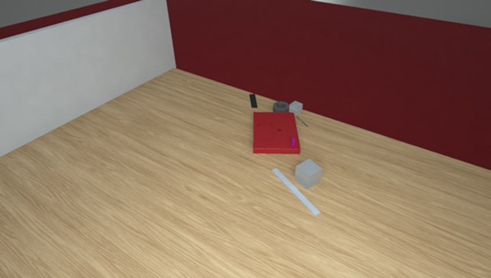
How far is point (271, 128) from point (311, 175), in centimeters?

23.1

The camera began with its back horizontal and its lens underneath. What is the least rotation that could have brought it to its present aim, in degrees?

52

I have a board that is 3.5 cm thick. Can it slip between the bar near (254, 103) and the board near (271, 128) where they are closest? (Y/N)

Y.

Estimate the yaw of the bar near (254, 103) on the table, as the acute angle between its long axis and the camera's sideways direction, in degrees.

86

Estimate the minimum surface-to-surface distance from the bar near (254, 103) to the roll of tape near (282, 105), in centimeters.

5.0

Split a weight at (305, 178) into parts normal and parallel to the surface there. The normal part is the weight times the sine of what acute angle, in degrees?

0

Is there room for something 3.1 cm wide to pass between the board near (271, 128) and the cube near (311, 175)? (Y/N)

Y.

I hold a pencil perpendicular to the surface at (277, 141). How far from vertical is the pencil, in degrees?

0

